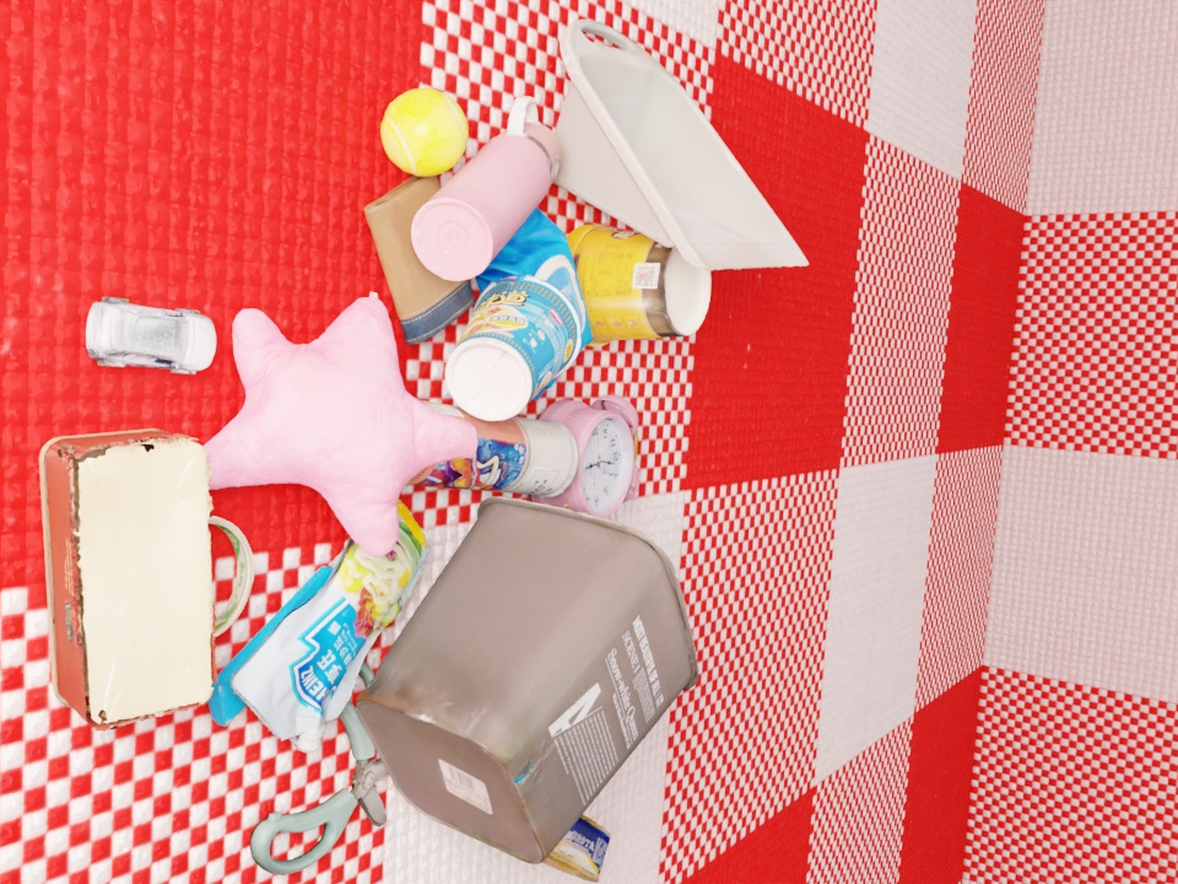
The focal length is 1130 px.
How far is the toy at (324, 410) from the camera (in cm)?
78.8
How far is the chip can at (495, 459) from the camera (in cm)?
93.3
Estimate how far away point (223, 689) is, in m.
0.82
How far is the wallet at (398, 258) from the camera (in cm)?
88.8
